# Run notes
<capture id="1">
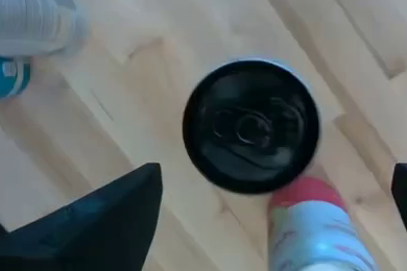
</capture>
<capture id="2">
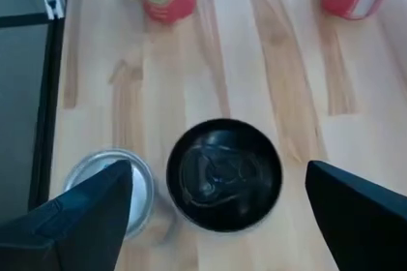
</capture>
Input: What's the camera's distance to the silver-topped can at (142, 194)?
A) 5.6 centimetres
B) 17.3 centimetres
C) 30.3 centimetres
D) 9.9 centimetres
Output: B)
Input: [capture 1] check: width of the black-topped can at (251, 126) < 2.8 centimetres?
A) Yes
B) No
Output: B)
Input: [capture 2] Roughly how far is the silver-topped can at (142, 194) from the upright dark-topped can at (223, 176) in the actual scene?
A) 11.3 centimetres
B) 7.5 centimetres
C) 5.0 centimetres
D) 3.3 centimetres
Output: C)
